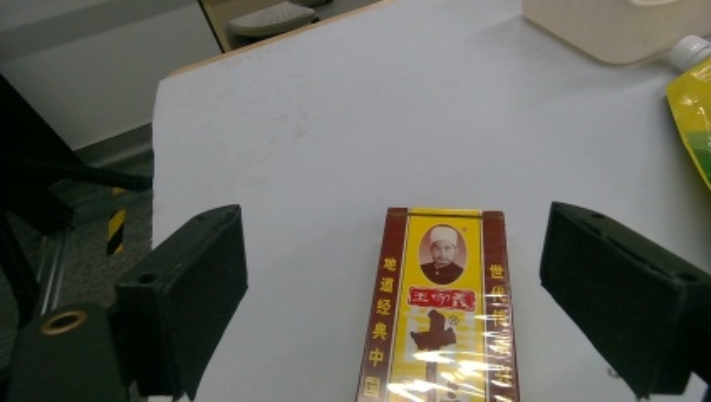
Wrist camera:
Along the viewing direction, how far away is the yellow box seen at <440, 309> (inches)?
6.0 in
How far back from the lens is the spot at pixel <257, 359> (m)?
0.175 m
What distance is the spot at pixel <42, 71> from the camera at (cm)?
113.2 cm
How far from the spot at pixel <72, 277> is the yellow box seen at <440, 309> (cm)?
123.3 cm
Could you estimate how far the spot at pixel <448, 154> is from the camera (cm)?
24.6 cm
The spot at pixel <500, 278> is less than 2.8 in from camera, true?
no
